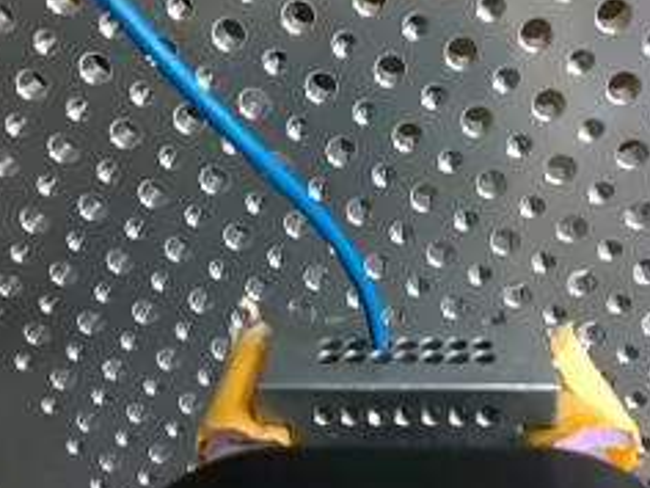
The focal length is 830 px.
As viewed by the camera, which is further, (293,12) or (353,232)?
(353,232)

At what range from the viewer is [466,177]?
24.0cm

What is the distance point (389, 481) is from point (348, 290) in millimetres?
184

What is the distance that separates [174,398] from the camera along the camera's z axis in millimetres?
298

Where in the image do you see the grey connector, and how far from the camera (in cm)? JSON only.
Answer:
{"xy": [409, 387], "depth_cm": 11.0}

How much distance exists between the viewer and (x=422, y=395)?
0.11 meters

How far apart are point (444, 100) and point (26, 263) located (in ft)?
0.47

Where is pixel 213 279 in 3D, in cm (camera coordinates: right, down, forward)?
(-3.6, 1.1, 27.0)

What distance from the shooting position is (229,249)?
26.3 cm

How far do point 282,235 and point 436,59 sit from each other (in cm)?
7.3

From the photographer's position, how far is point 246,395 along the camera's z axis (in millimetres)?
119

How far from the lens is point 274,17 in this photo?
0.736ft

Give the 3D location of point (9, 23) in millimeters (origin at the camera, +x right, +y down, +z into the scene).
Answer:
(-88, -62, 240)

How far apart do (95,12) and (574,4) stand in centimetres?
12.8

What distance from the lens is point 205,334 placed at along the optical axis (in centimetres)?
28.2

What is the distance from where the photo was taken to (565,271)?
0.825 feet

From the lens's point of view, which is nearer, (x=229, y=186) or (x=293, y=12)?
(x=293, y=12)

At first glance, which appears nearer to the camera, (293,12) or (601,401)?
(601,401)
